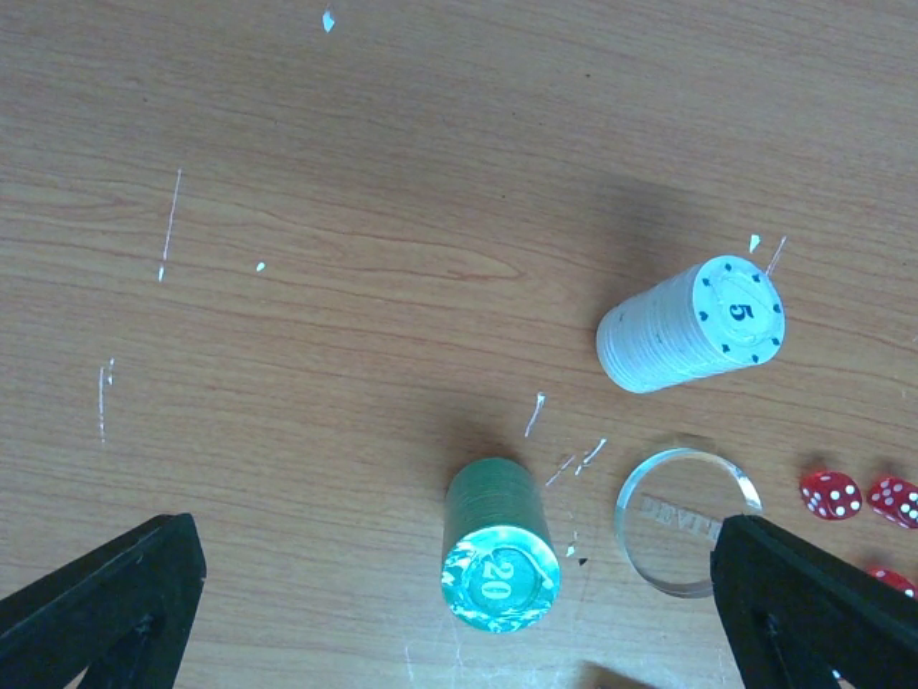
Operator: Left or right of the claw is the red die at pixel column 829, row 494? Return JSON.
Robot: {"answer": "right"}
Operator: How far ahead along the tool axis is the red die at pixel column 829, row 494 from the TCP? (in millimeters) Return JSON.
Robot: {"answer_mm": 112}
